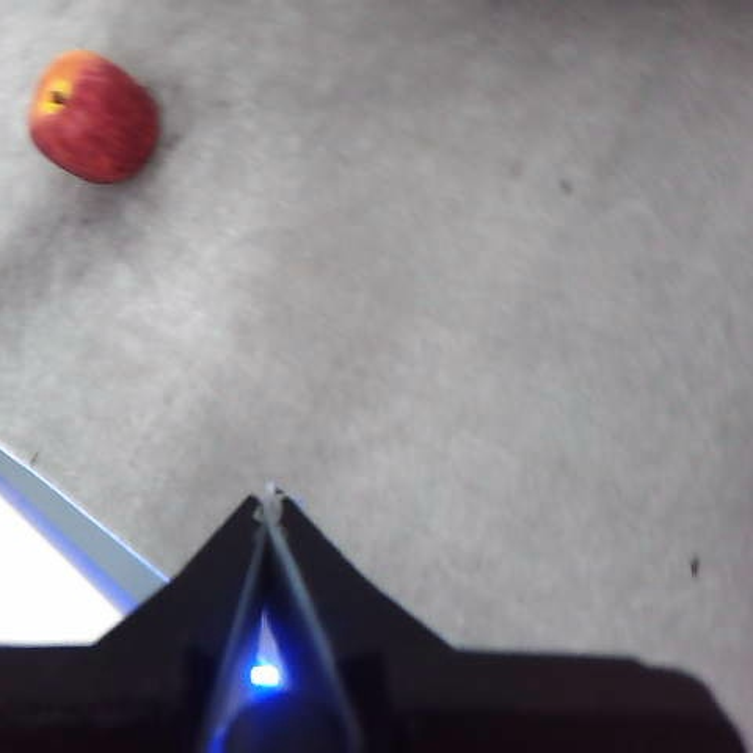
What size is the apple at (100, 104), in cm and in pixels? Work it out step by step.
True size ≈ 6.6 cm
Endpoints: (69, 169), (119, 68)
Size in pixels = √((119 - 69)² + (169 - 68)²) = 113 px
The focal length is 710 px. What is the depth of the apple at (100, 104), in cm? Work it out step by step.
Depth = focal length · true size / size in pixels = 710 · 6.6 / 113 = 41.5 cm
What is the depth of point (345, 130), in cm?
38.6
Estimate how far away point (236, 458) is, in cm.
36.5
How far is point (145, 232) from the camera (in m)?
0.440
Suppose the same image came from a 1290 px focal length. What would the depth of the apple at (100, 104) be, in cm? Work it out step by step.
Depth = focal length · true size / size in pixels = 1290 · 6.6 / 113 = 75.3 cm
